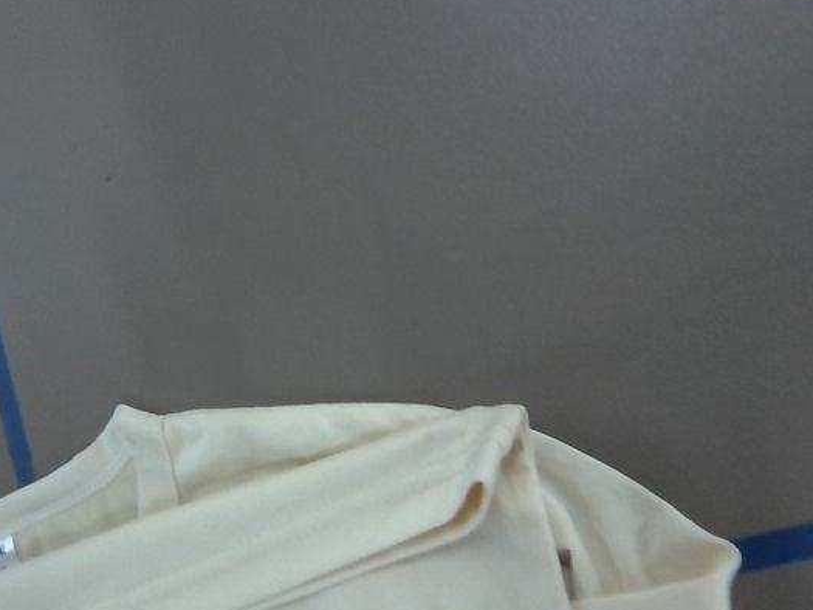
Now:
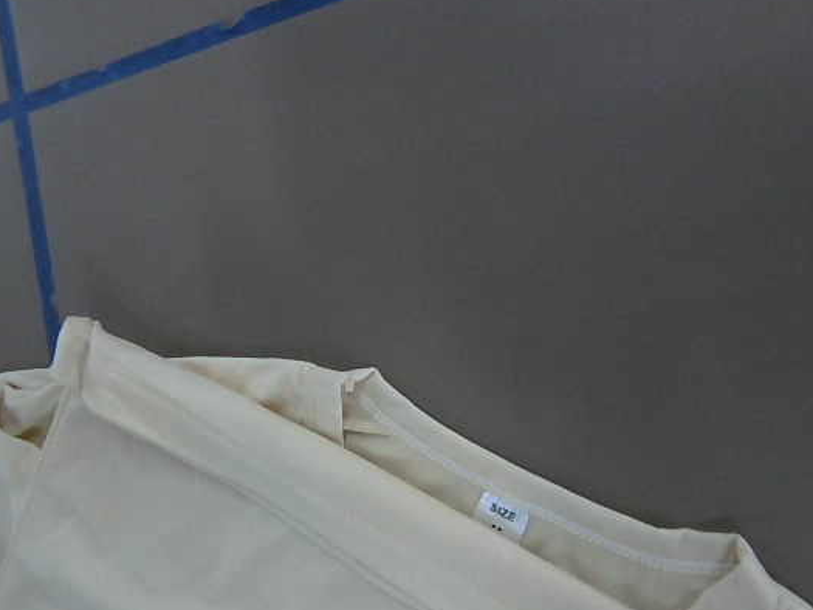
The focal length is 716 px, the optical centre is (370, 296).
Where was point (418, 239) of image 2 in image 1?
out of view
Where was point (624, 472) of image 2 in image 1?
out of view
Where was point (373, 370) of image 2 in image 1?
out of view
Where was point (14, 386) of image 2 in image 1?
out of view
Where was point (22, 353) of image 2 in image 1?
out of view
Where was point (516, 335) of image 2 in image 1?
out of view
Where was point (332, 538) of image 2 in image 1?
out of view
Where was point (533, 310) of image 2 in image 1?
out of view
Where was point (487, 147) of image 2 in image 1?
out of view
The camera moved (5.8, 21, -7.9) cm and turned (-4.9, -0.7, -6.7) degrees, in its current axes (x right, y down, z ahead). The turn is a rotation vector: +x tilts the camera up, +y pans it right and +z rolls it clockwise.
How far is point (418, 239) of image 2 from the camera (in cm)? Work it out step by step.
In image 1: out of view, so can't triangulate
Depth ≈ 29.9 cm
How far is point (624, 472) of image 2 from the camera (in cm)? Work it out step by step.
In image 1: out of view, so can't triangulate
Depth ≈ 27.4 cm
